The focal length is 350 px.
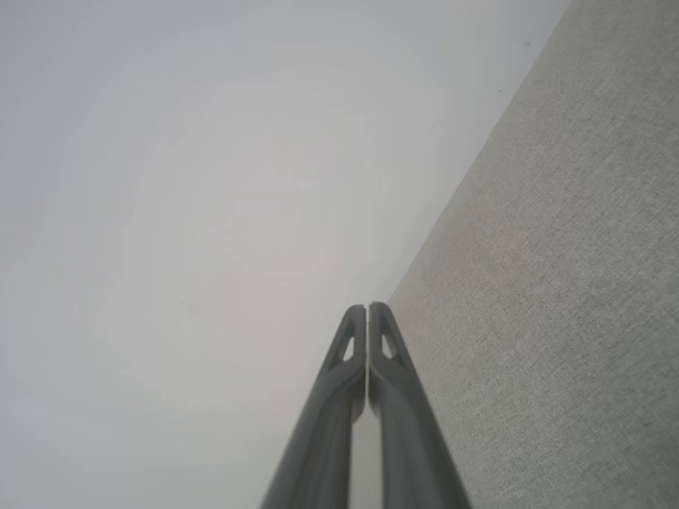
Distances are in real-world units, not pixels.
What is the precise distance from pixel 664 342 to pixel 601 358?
0.029 meters

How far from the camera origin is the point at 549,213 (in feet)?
0.735

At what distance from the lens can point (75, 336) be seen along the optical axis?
0.670m

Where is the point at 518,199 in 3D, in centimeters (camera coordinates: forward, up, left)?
(26.2, 4.3, -14.0)

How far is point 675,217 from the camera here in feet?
0.473

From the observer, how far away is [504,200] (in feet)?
0.924

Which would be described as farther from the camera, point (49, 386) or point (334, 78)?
point (49, 386)

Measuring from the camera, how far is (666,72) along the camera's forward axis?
0.170m

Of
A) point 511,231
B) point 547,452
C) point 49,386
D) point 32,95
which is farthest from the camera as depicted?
point 49,386

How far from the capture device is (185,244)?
56.9 cm

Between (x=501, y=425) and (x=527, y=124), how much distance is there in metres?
0.244

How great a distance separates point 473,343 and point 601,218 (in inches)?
4.81

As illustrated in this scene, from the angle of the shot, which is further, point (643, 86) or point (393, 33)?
point (393, 33)

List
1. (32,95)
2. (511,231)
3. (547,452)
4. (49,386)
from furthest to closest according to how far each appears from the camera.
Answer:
(49,386) → (32,95) → (511,231) → (547,452)

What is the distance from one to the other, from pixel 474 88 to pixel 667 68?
0.389 meters

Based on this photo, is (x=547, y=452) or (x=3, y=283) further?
(x=3, y=283)

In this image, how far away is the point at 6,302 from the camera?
0.615 metres

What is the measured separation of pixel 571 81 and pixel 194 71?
17.85 inches

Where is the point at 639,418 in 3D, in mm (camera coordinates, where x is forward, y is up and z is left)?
(136, -70, -127)

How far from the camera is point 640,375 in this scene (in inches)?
5.53

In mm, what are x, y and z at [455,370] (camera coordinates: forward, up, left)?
(267, -90, -91)

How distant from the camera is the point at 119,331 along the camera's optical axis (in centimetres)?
65.3

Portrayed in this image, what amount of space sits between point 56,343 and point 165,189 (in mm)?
399
